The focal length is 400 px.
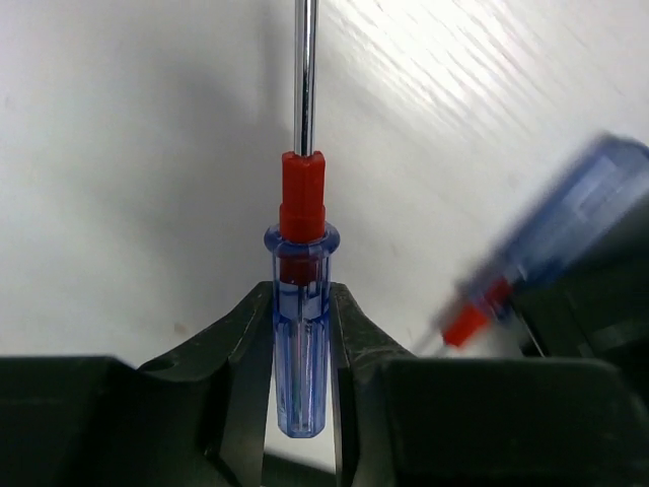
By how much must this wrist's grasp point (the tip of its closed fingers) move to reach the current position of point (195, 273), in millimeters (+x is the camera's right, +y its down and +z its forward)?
(-45, -6, 16)

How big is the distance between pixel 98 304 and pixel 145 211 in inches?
2.06

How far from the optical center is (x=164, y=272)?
0.17 m

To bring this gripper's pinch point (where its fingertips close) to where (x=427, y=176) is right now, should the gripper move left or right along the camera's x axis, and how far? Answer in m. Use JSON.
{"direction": "right", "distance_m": 0.047}

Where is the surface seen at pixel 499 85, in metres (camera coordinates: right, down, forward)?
(0.062, -0.055, 0.135)

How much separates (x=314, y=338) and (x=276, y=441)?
0.12m

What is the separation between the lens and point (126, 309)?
17.3 cm

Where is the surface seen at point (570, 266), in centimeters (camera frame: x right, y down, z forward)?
(9.8, 0.7, 15.2)

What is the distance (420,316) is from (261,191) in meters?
0.09

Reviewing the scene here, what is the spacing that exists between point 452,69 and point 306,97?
5.4 cm

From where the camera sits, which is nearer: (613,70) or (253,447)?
(253,447)

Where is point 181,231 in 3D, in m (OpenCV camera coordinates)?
(-0.053, -0.006, 0.156)

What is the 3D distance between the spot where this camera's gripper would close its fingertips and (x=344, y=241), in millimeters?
28

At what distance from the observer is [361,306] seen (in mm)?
179

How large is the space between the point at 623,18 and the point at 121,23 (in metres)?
0.16

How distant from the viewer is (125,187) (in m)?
0.15

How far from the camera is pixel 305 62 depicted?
10.9 centimetres

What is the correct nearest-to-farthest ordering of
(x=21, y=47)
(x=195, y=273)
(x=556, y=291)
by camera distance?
1. (x=21, y=47)
2. (x=556, y=291)
3. (x=195, y=273)

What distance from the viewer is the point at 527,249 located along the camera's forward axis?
157mm

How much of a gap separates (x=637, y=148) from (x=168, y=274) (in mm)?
182

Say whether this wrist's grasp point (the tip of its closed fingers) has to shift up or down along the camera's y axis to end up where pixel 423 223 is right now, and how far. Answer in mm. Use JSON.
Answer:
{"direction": "up", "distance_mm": 26}

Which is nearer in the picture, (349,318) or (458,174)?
(349,318)

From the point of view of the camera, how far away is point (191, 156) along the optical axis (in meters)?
0.14

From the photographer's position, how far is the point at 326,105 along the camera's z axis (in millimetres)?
135

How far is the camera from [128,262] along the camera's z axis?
0.16m

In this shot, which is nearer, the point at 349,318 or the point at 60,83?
the point at 349,318

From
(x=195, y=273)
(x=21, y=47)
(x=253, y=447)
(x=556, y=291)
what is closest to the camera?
(x=253, y=447)
